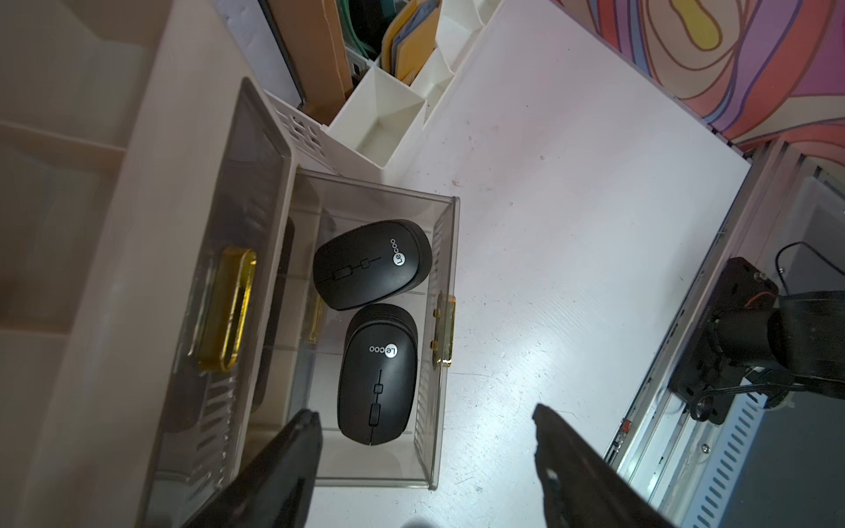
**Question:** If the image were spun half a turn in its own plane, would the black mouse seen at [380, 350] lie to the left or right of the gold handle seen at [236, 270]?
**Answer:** left

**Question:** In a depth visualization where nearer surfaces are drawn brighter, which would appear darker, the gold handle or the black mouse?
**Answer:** the black mouse

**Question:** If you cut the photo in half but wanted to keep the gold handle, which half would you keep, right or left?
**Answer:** left

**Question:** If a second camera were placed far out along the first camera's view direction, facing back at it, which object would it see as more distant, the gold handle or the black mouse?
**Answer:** the gold handle

